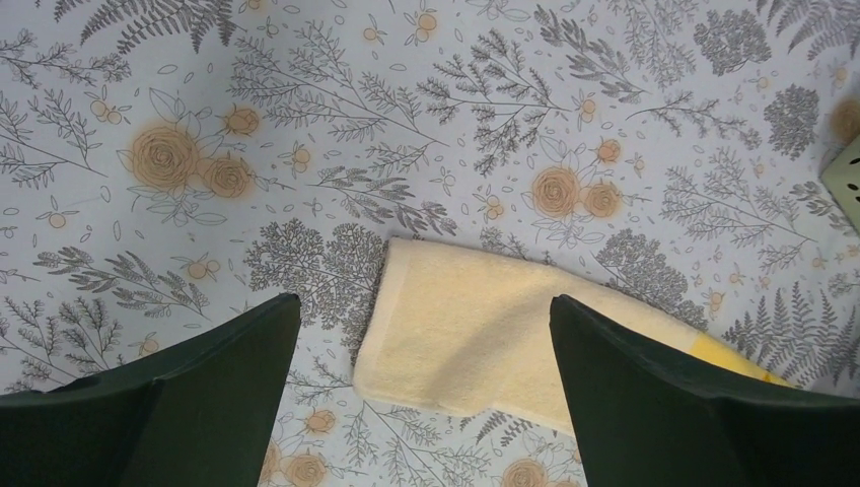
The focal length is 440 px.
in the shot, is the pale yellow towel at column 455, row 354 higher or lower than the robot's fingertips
Lower
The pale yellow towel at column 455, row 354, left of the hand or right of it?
Right
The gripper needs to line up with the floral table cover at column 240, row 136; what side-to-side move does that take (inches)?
Left by 5.0 in
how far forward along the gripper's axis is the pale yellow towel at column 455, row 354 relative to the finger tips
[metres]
0.071 m
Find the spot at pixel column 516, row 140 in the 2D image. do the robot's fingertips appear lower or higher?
Lower
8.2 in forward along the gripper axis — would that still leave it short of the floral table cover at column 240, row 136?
No
